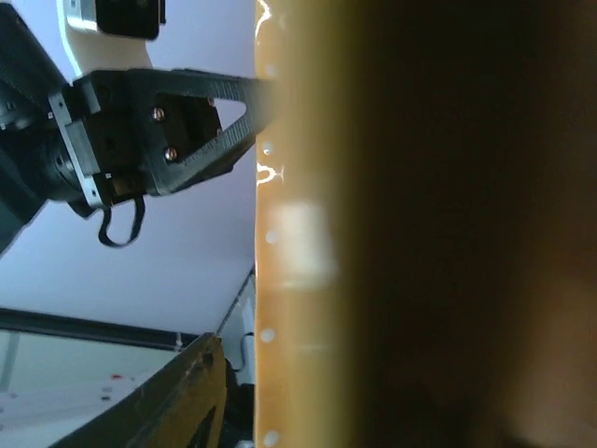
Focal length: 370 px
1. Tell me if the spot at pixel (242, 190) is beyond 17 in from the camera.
Yes.
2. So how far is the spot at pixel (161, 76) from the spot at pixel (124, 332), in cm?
68.4 cm.
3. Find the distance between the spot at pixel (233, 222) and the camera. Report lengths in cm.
65.6 cm.
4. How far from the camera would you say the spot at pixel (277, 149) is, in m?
0.177 m.
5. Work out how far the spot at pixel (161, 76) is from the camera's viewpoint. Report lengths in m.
0.183 m.
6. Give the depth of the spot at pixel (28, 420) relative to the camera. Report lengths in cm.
33.6 cm.
